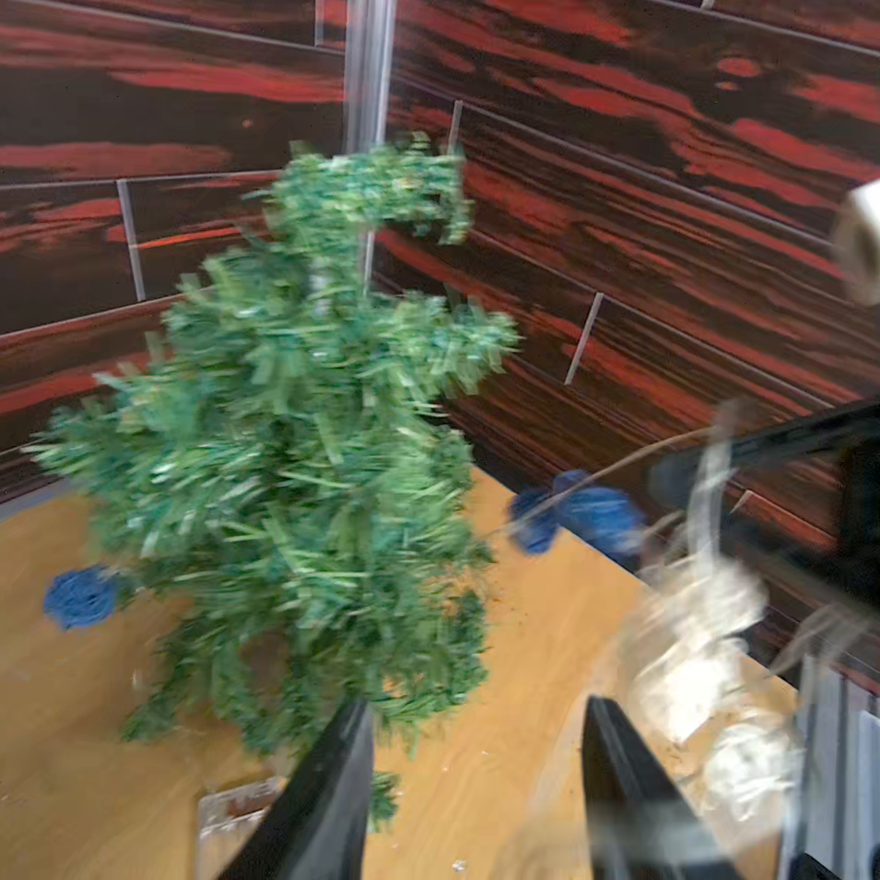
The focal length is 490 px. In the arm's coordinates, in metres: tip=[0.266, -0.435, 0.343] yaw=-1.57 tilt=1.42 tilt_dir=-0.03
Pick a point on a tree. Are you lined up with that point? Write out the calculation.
Tree: at (282, 457)
Spot straight below the gripper: below the image
Offset right in the image ≈ -0.073 m
Offset up in the image ≈ 0.127 m
Image right, in the arm's axes = (cos(yaw), sin(yaw)) = (cos(-1.57), sin(-1.57)) = (0.001, -1.000)
Image up, in the arm's axes = (-sin(yaw), cos(yaw)) = (1.000, 0.001)
Move = offset right × image right + offset up × image up = -0.073 × (0.001, -1.000) + 0.127 × (1.000, 0.001) = (0.127, 0.073) m
Target = tip + move = (0.266, -0.435) + (0.127, 0.073) = (0.393, -0.362) m
Length of the move = √(0.127² + 0.073²) = 0.146 m
Lined up (within 0.02 m)? 0.146 ≥ 0.02, so no
